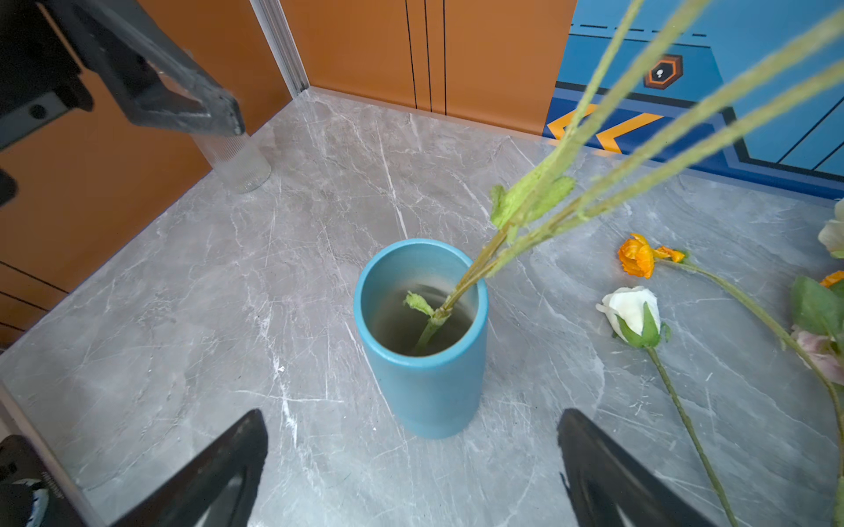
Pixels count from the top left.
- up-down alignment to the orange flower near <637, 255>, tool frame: 7.4 centimeters down
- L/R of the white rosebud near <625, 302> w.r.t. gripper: right
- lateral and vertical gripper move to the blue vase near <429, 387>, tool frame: 1.1 centimeters to the right, 4.2 centimeters down
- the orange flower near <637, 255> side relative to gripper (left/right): right
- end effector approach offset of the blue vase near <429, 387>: 4.9 centimeters
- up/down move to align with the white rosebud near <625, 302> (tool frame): 10.0 centimeters down
